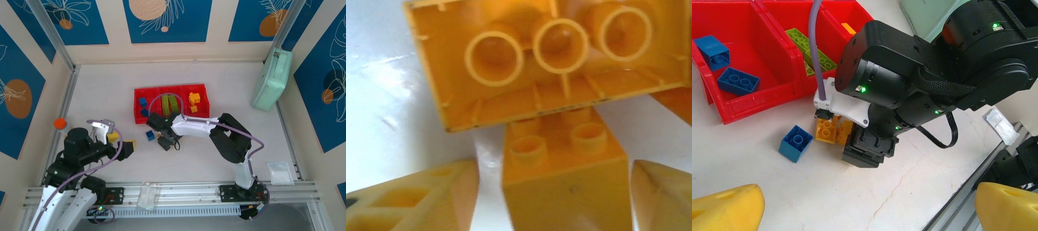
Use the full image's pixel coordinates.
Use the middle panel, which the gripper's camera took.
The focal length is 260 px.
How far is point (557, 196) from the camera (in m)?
0.064
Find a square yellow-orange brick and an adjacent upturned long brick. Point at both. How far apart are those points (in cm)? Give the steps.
Square yellow-orange brick: pixel (562, 169), depth ≈ 6.3 cm
Adjacent upturned long brick: pixel (553, 43), depth ≈ 7.2 cm
Gap across the image ≈ 3.2 cm
Depth gap = 7.2 − 6.3 = 0.9 cm
Distance = √(gap across the image² + depth gap²) = √(3.2² + 0.9²) = 3.3 cm
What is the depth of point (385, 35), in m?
0.077
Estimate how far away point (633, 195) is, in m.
0.092
